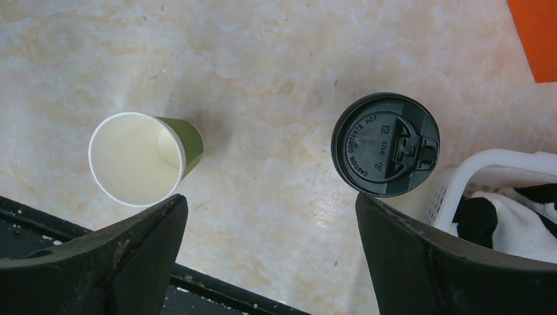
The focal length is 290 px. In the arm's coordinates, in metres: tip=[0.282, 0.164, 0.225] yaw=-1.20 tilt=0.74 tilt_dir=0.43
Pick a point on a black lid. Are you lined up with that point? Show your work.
Black lid: pixel (385, 134)
Spot straight below the gripper: (282, 153)
Error right in the picture ≈ 0.088 m
Error up in the picture ≈ 0.031 m
Picture right, in the arm's axes = (cos(yaw), sin(yaw)) = (cos(-1.20), sin(-1.20)) = (0.362, -0.932)
Picture up, in the arm's axes = (-sin(yaw), cos(yaw)) = (0.932, 0.362)
Move = error right · picture right + error up · picture up = 0.088 · (0.362, -0.932) + 0.031 · (0.932, 0.362) = (0.061, -0.071) m
Goal = tip + move = (0.282, 0.164) + (0.061, -0.071) = (0.343, 0.093) m
Distance to move = √(0.061² + (-0.071)²) = 0.094 m
Lined up (within 0.02 m)? 0.094 ≥ 0.02, so no
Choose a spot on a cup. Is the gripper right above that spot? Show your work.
Cup: pixel (146, 147)
Spot straight below the gripper: (282, 153)
Error right in the picture ≈ -0.168 m
Error up in the picture ≈ 0.006 m
Picture right, in the arm's axes = (cos(yaw), sin(yaw)) = (cos(-1.20), sin(-1.20)) = (0.362, -0.932)
Picture up, in the arm's axes = (-sin(yaw), cos(yaw)) = (0.932, 0.362)
Move = error right · picture right + error up · picture up = -0.168 · (0.362, -0.932) + 0.006 · (0.932, 0.362) = (-0.055, 0.159) m
Goal = tip + move = (0.282, 0.164) + (-0.055, 0.159) = (0.227, 0.323) m
Distance to move = √((-0.055)² + 0.159²) = 0.168 m
Lined up (within 0.02 m)? 0.168 ≥ 0.02, so no
